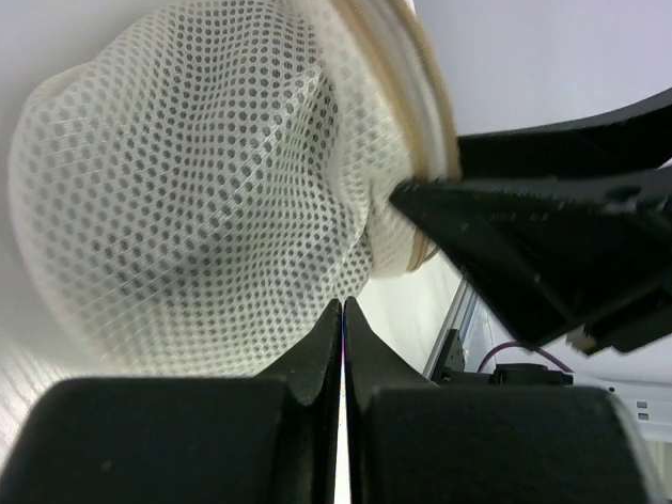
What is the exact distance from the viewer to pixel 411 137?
158 millimetres

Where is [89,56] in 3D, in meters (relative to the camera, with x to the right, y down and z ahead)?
(-0.099, -0.078, 0.166)

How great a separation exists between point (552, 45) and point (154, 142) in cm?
59.2

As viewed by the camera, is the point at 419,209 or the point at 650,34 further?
the point at 650,34

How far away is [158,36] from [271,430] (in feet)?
0.533

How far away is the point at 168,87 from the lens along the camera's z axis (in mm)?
146

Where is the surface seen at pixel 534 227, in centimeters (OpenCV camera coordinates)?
(6.8, -0.8, 14.1)

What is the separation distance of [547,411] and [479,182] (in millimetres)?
131

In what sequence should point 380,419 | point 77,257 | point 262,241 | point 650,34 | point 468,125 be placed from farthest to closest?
point 468,125 > point 650,34 > point 262,241 > point 77,257 > point 380,419

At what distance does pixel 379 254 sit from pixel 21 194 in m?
0.134

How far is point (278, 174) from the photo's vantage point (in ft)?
0.496

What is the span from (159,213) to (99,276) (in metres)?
0.028

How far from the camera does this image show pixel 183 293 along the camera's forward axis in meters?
0.146

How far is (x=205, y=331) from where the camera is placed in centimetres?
15.3

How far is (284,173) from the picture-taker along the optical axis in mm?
153

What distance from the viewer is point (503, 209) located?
14.4cm

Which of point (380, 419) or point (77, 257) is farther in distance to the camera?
point (77, 257)

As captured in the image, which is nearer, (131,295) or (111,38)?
(131,295)

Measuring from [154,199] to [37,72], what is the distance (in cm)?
6.9

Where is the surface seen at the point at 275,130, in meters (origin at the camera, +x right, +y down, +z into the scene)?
(-0.021, -0.042, 0.143)

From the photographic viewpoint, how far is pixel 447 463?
2.9 centimetres

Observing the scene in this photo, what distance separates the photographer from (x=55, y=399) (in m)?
0.033

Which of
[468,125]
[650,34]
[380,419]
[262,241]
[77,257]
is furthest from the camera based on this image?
[468,125]
